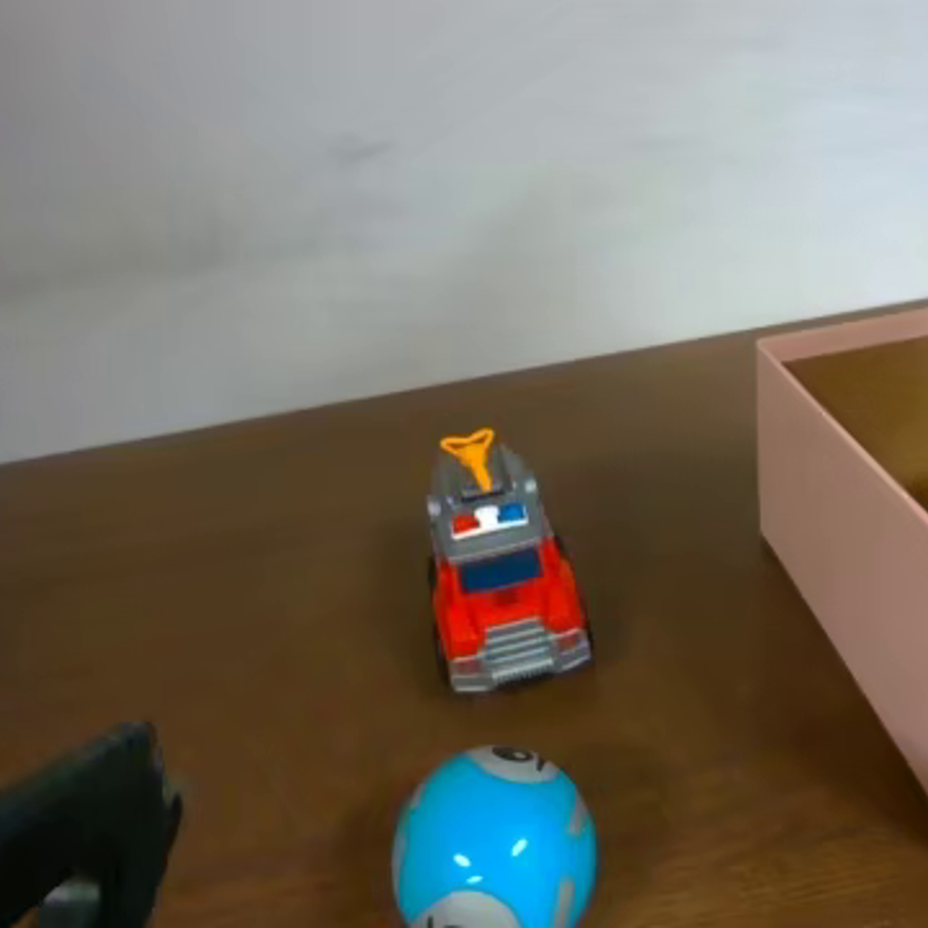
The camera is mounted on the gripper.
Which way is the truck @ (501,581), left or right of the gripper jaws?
left
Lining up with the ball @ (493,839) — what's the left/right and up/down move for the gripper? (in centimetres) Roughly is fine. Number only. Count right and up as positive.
-2, -12
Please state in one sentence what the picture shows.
The picture shows a toy vehicle and a ball on a brown surface beside an open box, with part of a dark gripper at the lower left edge.
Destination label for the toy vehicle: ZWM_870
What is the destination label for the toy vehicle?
The destination label for the toy vehicle is ZWM_870.
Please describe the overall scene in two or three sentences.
A red and grey toy vehicle with an orange part on top stands on a brown wooden surface, with a shiny blue and grey ball in front of it. A pink open box is on the right, and a dark gripper part is visible at the lower left. A pale wall or panel fills the background.
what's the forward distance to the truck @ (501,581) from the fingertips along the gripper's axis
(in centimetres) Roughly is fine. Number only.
21
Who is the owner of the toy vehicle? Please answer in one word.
Unknown
